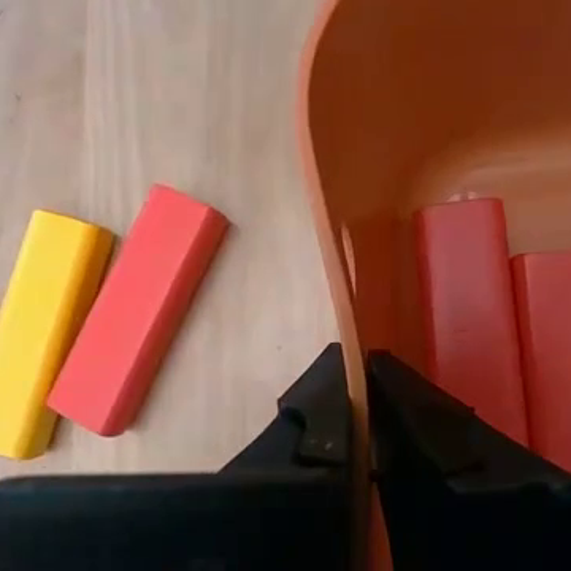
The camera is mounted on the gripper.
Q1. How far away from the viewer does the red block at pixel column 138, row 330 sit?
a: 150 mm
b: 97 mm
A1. a

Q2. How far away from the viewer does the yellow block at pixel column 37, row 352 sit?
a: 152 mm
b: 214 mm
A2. a

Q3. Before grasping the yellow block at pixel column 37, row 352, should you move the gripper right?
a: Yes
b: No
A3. b

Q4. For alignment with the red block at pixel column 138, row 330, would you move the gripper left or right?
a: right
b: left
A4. b

